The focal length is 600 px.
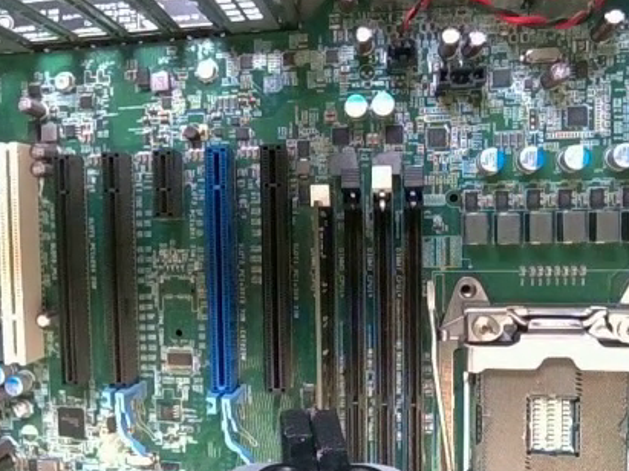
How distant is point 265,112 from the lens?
22.4cm

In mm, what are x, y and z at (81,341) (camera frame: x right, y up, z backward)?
(-91, -42, -228)

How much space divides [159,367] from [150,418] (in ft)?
0.068

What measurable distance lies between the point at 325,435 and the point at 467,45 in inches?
5.45

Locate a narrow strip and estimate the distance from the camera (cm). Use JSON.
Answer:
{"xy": [325, 311], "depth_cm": 21.9}

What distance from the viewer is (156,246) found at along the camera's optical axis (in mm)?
229

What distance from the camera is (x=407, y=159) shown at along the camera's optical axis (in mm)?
218

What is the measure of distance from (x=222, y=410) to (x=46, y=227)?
102 mm

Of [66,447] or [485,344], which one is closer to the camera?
[485,344]

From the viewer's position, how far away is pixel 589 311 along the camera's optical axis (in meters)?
0.209

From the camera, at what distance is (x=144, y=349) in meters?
0.230

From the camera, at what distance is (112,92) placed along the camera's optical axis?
230 millimetres

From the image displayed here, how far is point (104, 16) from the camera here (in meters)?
0.204

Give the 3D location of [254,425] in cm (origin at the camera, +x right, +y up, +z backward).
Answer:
(-2.3, -7.3, -22.6)

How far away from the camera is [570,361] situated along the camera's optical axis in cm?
21.1

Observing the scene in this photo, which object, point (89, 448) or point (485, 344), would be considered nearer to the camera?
point (485, 344)

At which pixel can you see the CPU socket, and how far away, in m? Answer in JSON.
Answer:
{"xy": [553, 418], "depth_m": 0.213}

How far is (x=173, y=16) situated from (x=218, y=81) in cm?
2.9
